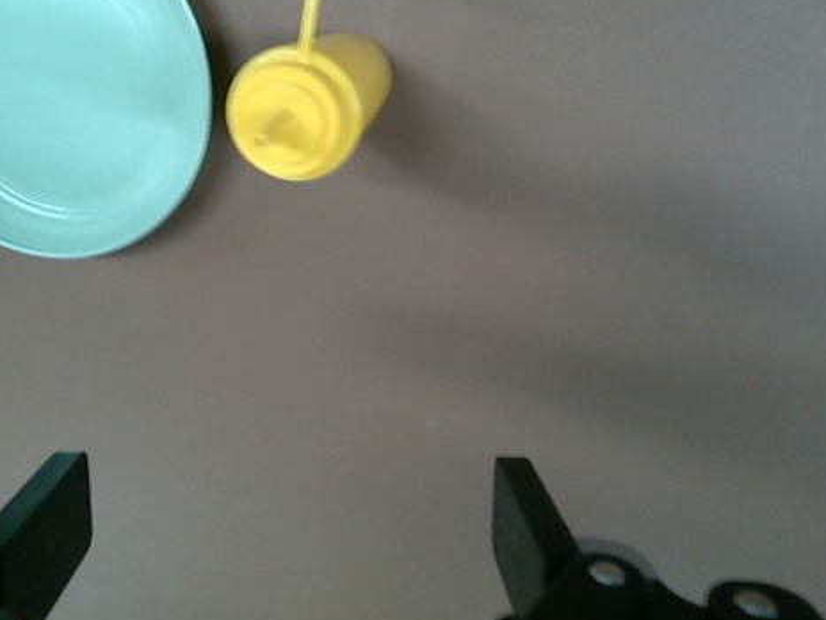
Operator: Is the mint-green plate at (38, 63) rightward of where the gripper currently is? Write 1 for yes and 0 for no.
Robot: 0
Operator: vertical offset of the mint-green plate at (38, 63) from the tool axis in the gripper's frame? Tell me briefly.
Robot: Shift 4.8 inches up.
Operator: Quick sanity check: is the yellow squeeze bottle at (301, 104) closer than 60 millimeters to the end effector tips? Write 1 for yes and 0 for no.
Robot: 0
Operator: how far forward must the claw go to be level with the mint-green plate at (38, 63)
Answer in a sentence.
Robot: For the fingertips to be even with the mint-green plate at (38, 63), the arm must advance 9.5 inches.
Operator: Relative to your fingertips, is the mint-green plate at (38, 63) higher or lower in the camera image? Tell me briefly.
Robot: In the camera image, the mint-green plate at (38, 63) appears higher than the fingertips.
